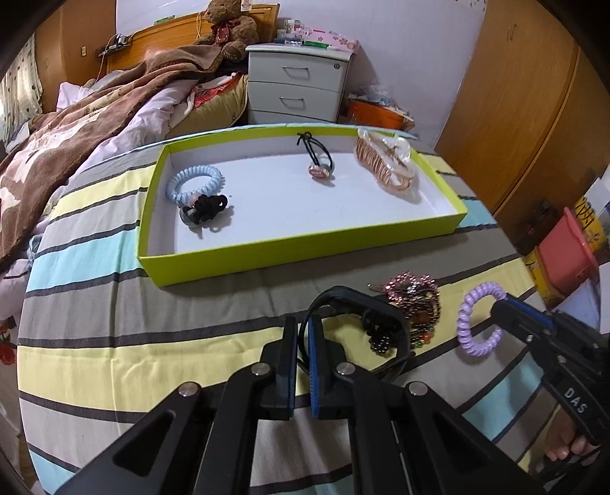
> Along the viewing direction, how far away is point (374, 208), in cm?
The depth is 20.8 cm.
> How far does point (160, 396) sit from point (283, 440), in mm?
Close to 76 mm.
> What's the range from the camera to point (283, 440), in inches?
It's roughly 4.0 in from the lens.
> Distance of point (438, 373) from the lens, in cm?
13.1 cm.
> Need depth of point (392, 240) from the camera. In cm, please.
18.1 cm.
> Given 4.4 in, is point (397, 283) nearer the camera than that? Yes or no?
No
